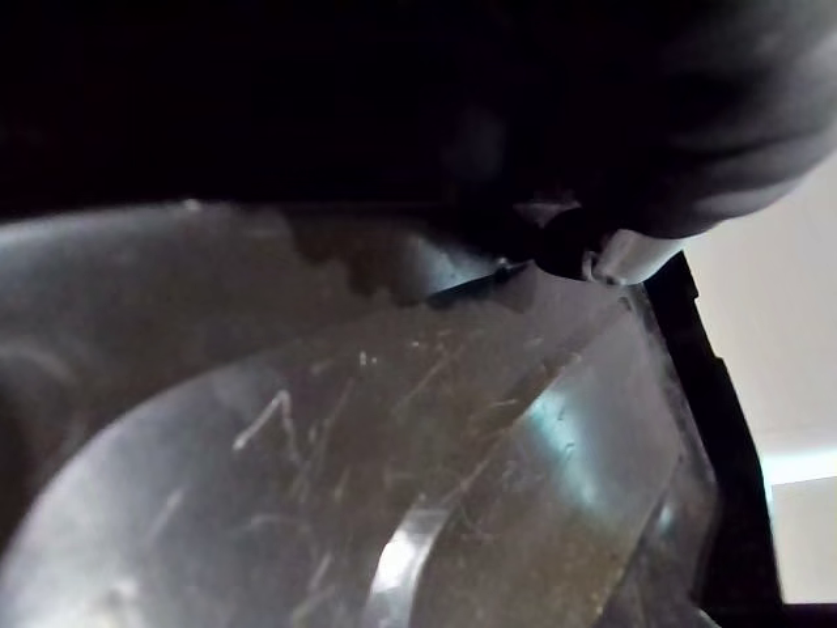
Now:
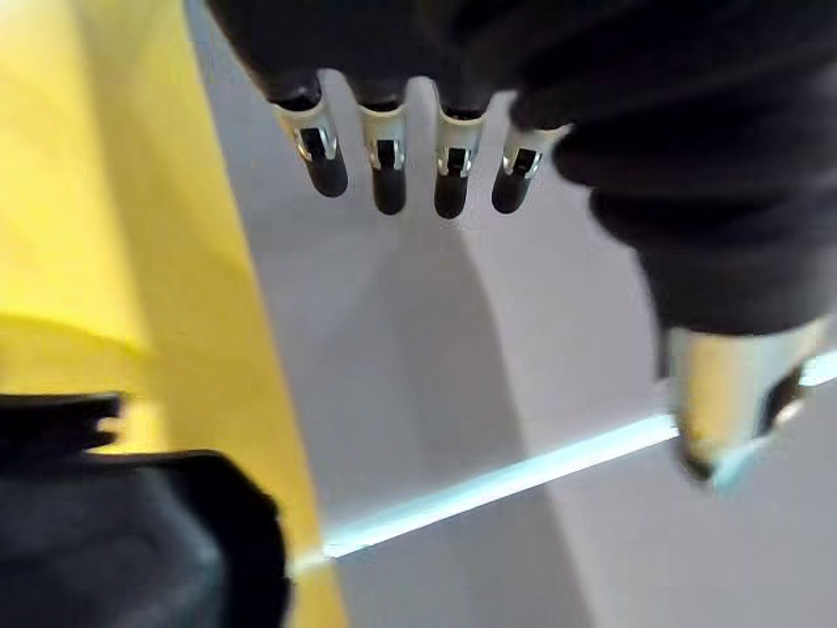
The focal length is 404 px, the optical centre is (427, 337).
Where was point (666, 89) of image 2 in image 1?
on the gripper
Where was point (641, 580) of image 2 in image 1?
out of view
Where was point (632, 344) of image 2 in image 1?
out of view
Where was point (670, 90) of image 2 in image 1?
on the gripper
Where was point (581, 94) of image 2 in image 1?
on the gripper
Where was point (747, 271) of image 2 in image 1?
on the gripper
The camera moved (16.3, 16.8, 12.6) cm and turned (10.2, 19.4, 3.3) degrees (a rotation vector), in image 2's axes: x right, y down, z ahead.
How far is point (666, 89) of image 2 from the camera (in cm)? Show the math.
Match in image 1: it moves with the camera, so can't triangulate
Estimated depth ≈ 5.0 cm
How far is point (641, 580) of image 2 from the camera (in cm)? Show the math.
Match in image 1: out of view, so can't triangulate
Estimated depth ≈ 57.0 cm
